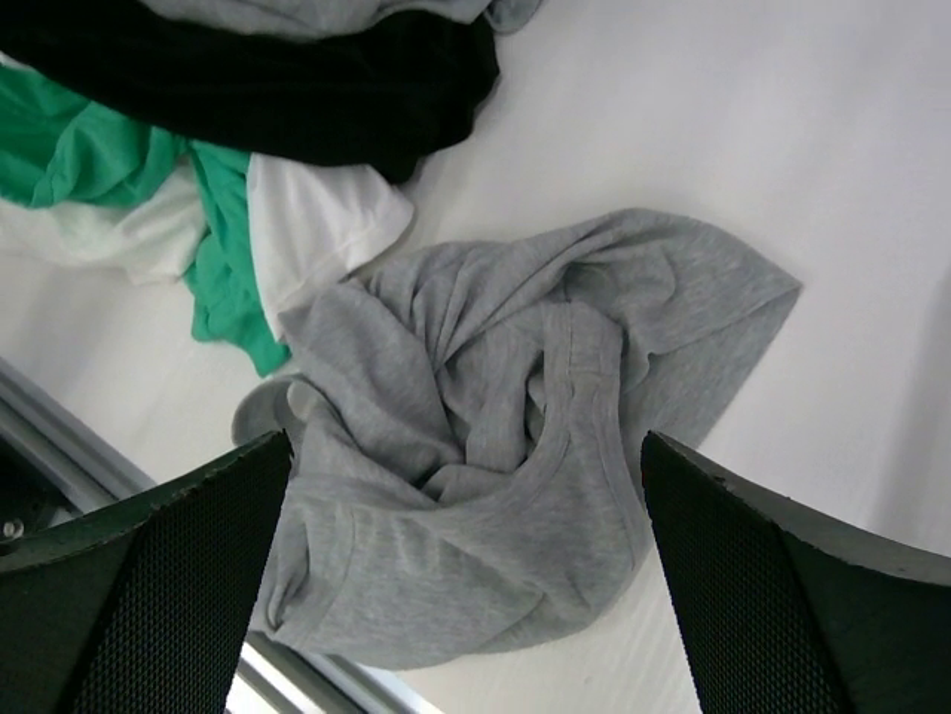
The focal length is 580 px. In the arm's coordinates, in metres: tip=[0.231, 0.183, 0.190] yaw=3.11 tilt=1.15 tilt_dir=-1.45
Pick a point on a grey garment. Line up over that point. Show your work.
Grey garment: at (477, 394)
Going straight down, the gripper lands at: (565, 477)
Error right in the image ≈ -0.051 m
Error up in the image ≈ 0.047 m
Image right, in the arm's axes = (cos(yaw), sin(yaw)) = (cos(3.11), sin(3.11)) = (-1.000, 0.032)
Image up, in the arm's axes = (-sin(yaw), cos(yaw)) = (-0.032, -1.000)
Move = error right * image right + error up * image up = -0.051 * (-1.000, 0.032) + 0.047 * (-0.032, -1.000) = (0.049, -0.049) m
New position = tip + move = (0.231, 0.183) + (0.049, -0.049) = (0.280, 0.134) m
Distance to move = sqrt(0.049^2 + (-0.049)^2) = 0.069 m
Lined up already (within 0.02 m)? 0.069 >= 0.02, so no
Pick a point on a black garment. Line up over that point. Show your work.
Black garment: at (384, 95)
Going straight down, the gripper lands at: (565, 477)
Error right in the image ≈ -0.092 m
Error up in the image ≈ 0.218 m
Image right, in the arm's axes = (cos(yaw), sin(yaw)) = (cos(3.11), sin(3.11)) = (-1.000, 0.032)
Image up, in the arm's axes = (-sin(yaw), cos(yaw)) = (-0.032, -1.000)
Move = error right * image right + error up * image up = -0.092 * (-1.000, 0.032) + 0.218 * (-0.032, -1.000) = (0.085, -0.221) m
New position = tip + move = (0.231, 0.183) + (0.085, -0.221) = (0.316, -0.038) m
Distance to move = sqrt(0.085^2 + (-0.221)^2) = 0.237 m
Lined up already (within 0.02 m)? 0.237 >= 0.02, so no
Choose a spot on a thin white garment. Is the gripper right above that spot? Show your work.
Thin white garment: at (321, 222)
Going straight down, the gripper lands at: (565, 477)
Error right in the image ≈ -0.134 m
Error up in the image ≈ 0.148 m
Image right, in the arm's axes = (cos(yaw), sin(yaw)) = (cos(3.11), sin(3.11)) = (-1.000, 0.032)
Image up, in the arm's axes = (-sin(yaw), cos(yaw)) = (-0.032, -1.000)
Move = error right * image right + error up * image up = -0.134 * (-1.000, 0.032) + 0.148 * (-0.032, -1.000) = (0.129, -0.152) m
New position = tip + move = (0.231, 0.183) + (0.129, -0.152) = (0.360, 0.031) m
Distance to move = sqrt(0.129^2 + (-0.152)^2) = 0.199 m
Lined up (within 0.02 m)? 0.199 >= 0.02, so no
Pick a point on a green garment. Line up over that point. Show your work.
Green garment: at (67, 148)
Going straight down, the gripper lands at: (565, 477)
Error right in the image ≈ -0.274 m
Error up in the image ≈ 0.190 m
Image right, in the arm's axes = (cos(yaw), sin(yaw)) = (cos(3.11), sin(3.11)) = (-1.000, 0.032)
Image up, in the arm's axes = (-sin(yaw), cos(yaw)) = (-0.032, -1.000)
Move = error right * image right + error up * image up = -0.274 * (-1.000, 0.032) + 0.190 * (-0.032, -1.000) = (0.268, -0.199) m
New position = tip + move = (0.231, 0.183) + (0.268, -0.199) = (0.499, -0.016) m
Distance to move = sqrt(0.268^2 + (-0.199)^2) = 0.334 m
Lined up already (within 0.02 m)? 0.334 >= 0.02, so no
